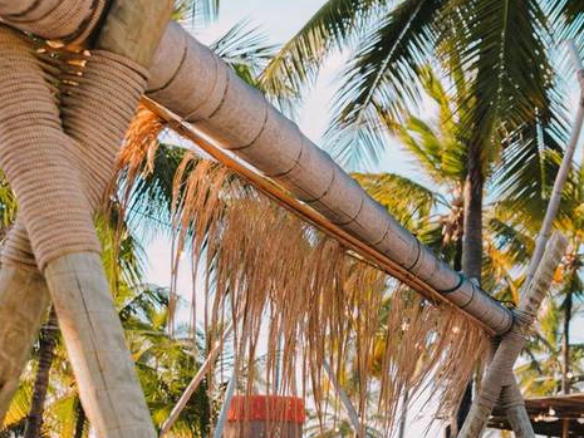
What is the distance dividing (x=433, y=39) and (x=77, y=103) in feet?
30.6

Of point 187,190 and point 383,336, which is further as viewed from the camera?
point 383,336

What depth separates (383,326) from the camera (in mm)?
6211

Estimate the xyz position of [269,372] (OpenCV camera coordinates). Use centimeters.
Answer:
(-8, 58, 472)

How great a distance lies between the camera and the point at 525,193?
12721mm

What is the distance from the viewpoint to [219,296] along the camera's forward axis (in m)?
4.52

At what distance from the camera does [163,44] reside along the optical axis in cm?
338

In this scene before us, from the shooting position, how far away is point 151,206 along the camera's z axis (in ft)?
43.8

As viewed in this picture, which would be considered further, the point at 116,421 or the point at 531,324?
the point at 531,324

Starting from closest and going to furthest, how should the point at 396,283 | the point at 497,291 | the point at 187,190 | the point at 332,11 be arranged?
the point at 187,190, the point at 396,283, the point at 332,11, the point at 497,291

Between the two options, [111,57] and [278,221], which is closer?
[111,57]

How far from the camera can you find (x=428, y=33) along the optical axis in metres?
12.2

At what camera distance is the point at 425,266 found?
556cm

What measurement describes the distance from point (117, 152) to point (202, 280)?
1.33 m

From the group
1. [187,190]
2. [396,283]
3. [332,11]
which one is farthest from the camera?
[332,11]

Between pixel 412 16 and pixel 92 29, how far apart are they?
9239 millimetres

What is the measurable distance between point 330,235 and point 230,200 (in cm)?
52

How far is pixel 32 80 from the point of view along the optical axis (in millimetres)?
3070

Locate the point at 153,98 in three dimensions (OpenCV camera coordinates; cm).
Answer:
(-39, -34, 354)

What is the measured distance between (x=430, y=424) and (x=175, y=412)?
6.63m

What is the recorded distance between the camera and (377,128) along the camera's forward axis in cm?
1210

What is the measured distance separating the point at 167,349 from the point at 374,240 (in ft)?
54.0

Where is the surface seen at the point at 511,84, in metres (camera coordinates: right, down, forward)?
(1.94, -1.19, 10.77)
